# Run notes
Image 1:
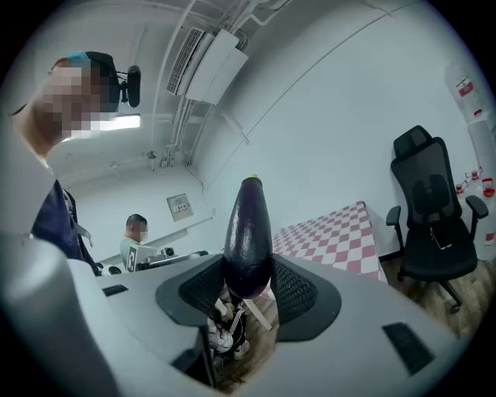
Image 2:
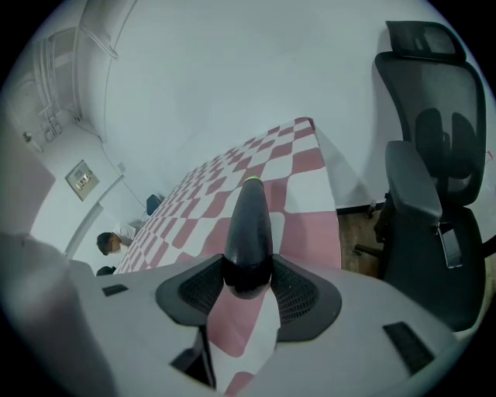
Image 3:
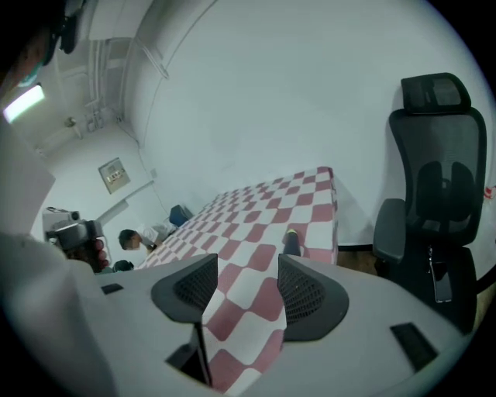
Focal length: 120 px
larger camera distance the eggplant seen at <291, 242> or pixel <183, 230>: pixel <183, 230>
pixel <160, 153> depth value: 1.43 m
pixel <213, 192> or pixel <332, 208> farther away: pixel <213, 192>
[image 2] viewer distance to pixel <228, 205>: 0.24 m
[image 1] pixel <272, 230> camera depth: 1.69 m
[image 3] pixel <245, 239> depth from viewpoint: 0.39 m
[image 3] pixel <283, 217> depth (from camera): 0.40 m
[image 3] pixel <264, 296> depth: 0.20 m
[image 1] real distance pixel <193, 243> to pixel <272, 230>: 1.76 m
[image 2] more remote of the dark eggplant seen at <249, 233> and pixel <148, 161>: pixel <148, 161>
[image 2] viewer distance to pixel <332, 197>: 0.13 m
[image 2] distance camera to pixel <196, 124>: 0.63 m
